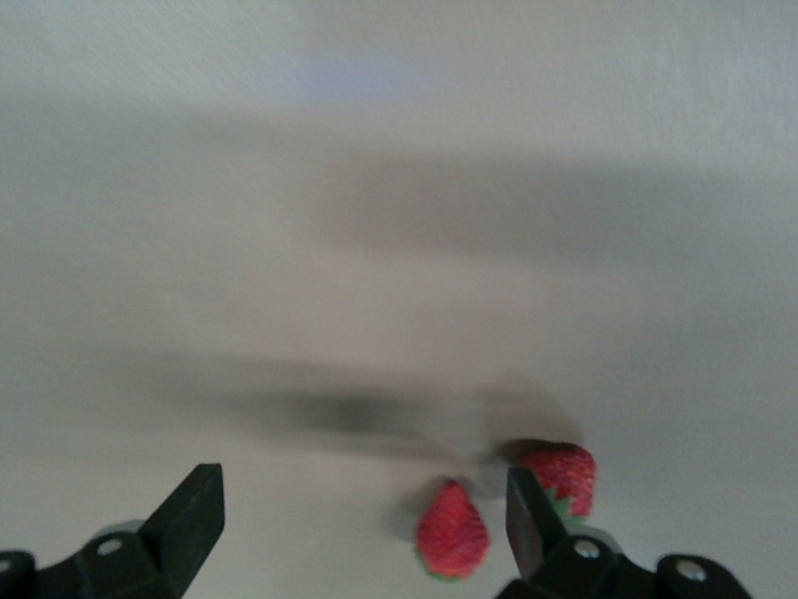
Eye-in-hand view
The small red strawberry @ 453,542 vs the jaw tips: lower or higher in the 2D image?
In the 2D image, the small red strawberry @ 453,542 appears lower than the jaw tips.

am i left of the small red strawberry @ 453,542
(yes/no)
yes

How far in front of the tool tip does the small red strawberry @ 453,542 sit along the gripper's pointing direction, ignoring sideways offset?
The small red strawberry @ 453,542 is 1.0 in ahead.

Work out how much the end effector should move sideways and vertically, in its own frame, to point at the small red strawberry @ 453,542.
You'd move 1.2 in to the right and 1.6 in down.

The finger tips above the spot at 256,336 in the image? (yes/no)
No.

